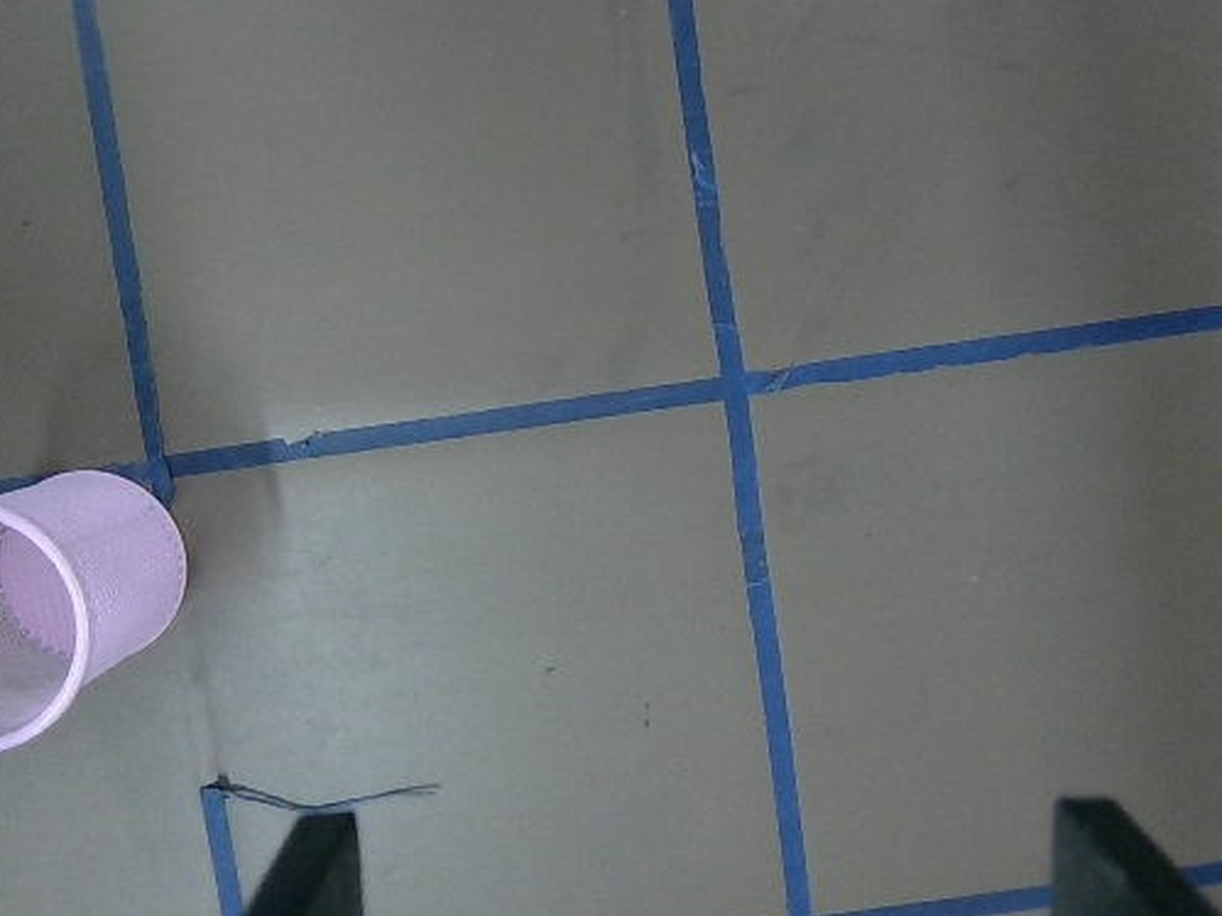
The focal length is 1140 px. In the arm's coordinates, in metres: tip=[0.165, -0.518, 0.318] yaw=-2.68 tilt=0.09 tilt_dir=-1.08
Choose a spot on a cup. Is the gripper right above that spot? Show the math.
Cup: pixel (6, 606)
Going straight down, the gripper lands at: (653, 548)
Error right in the picture ≈ -0.260 m
Error up in the picture ≈ -0.014 m
Picture right, in the arm's axes = (cos(yaw), sin(yaw)) = (cos(-2.68), sin(-2.68)) = (-0.895, -0.445)
Picture up, in the arm's axes = (-sin(yaw), cos(yaw)) = (0.445, -0.895)
Move = error right × picture right + error up × picture up = -0.260 × (-0.895, -0.445) + (-0.014) × (0.445, -0.895) = (0.226, 0.128) m
Target = tip + move = (0.165, -0.518) + (0.226, 0.128) = (0.391, -0.390) m
Distance to move = √(0.226² + 0.128²) = 0.260 m
Lined up (within 0.02 m)? 0.260 ≥ 0.02, so no
